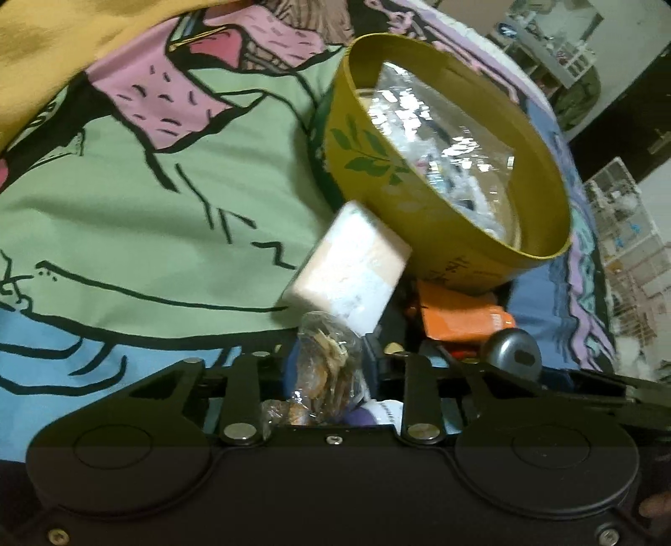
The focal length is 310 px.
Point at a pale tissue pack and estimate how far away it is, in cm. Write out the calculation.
Pixel: (350, 275)
Edges: (315, 247), (390, 298)
Size in pixels = sqrt((390 - 315)**2 + (298 - 247)**2) = 91 px
Actual size ~ 5.7 cm
Depth = focal length * actual size / size in pixels = 310 * 5.7 / 91 = 19.4 cm
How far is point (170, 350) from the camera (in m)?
0.15
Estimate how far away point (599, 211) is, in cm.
142.6
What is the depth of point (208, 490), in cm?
4.0
